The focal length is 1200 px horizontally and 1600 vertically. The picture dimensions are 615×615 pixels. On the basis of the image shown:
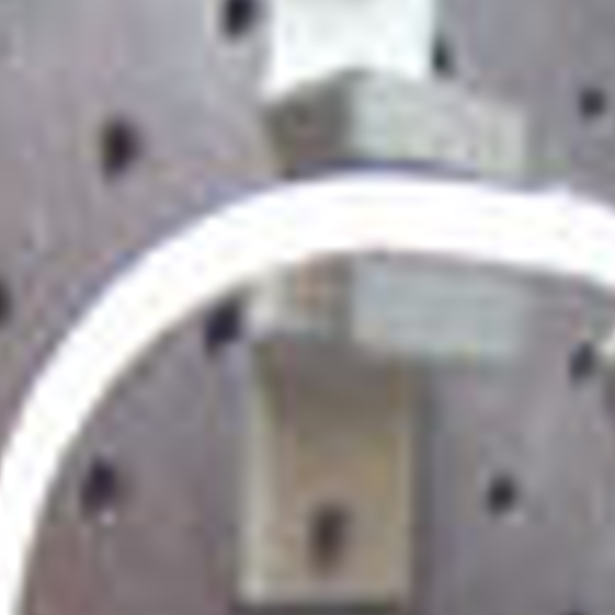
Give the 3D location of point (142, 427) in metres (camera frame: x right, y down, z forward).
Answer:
(-0.022, 0.012, 0.162)

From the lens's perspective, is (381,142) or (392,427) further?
(392,427)

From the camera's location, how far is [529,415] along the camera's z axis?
197mm

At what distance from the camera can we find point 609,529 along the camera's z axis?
20.6 cm

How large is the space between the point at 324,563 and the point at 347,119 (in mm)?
51

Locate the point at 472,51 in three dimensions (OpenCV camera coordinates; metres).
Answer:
(0.027, -0.031, 0.192)

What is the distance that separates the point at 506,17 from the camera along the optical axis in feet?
0.642

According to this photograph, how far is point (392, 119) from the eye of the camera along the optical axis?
15.4 cm

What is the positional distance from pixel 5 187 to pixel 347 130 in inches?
1.76

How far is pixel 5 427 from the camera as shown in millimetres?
153

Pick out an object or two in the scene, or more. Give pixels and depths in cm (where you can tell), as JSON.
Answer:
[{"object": "fixture clip", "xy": [438, 313], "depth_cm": 15.6}, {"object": "cable", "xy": [5, 529]}]

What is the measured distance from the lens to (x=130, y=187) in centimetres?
16.2

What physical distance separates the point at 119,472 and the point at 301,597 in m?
0.030

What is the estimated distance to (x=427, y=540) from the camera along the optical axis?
18.6cm

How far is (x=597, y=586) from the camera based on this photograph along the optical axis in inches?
8.05

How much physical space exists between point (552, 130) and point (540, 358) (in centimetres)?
2.9

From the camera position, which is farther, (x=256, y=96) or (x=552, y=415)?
(x=552, y=415)
